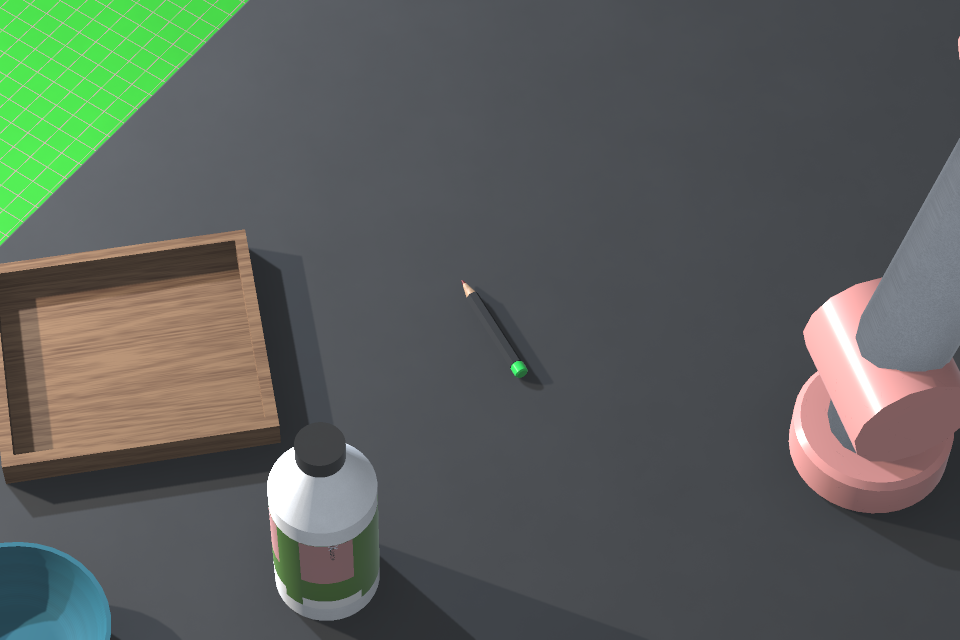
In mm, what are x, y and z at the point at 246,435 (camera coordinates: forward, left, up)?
(1716, 150, -74)

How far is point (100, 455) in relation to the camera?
5.587ft

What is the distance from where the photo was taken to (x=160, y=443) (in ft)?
5.594

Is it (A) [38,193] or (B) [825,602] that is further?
(A) [38,193]

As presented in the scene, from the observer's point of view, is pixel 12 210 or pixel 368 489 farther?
pixel 12 210

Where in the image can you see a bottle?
(324,525)

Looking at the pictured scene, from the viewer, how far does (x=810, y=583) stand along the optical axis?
1678 millimetres

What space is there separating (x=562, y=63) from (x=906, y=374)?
0.424m

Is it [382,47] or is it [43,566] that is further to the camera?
[382,47]

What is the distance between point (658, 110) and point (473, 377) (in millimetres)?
264

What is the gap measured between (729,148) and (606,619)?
0.387 metres

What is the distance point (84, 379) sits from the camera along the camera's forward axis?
1.752 metres

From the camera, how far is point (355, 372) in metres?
1.763

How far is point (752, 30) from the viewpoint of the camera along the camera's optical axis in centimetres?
194.0

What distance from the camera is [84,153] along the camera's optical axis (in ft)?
9.751

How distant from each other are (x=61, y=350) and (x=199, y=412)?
105 millimetres

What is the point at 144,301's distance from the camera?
1.789 m

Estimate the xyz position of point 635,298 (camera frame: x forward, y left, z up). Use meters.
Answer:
(1.801, -0.105, 0.014)
